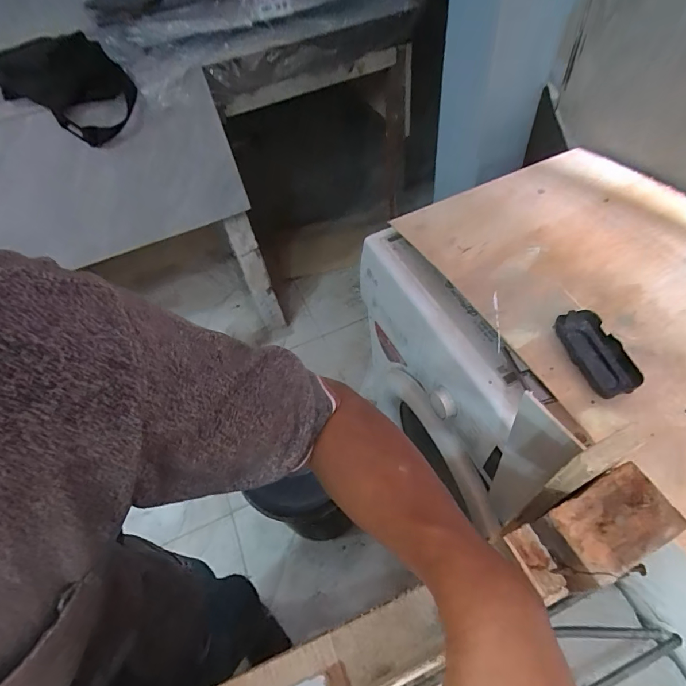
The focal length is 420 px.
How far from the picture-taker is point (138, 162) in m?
1.009

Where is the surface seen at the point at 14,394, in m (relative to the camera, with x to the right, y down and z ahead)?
(-0.122, 0.019, 0.162)

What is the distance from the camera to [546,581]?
0.790 ft

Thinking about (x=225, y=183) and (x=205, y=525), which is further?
(x=205, y=525)

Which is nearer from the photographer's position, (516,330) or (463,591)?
(463,591)

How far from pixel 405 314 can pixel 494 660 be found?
518 mm

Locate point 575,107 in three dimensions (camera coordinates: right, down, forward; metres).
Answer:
(0.444, -0.447, 0.774)

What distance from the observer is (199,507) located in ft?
4.309

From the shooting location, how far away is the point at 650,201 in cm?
63.6

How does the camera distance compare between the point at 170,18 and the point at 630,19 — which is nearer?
the point at 630,19

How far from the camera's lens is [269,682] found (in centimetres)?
31.7

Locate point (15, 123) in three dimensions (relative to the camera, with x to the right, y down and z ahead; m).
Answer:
(-0.657, -0.442, 0.872)

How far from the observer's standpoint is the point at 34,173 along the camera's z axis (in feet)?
3.039

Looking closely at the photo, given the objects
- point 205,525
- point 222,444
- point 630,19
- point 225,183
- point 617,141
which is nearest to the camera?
point 222,444

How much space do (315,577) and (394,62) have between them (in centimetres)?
141.1

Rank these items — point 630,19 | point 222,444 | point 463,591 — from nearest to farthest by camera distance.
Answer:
1. point 463,591
2. point 222,444
3. point 630,19

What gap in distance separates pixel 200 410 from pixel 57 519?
7.6 cm

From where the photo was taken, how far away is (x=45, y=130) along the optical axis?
2.897ft

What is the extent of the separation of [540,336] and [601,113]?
49.2 cm

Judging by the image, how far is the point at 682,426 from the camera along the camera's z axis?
0.437 metres

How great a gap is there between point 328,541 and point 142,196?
1.062 meters

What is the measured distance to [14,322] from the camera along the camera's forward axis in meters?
0.165

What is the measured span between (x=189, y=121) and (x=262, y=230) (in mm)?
957
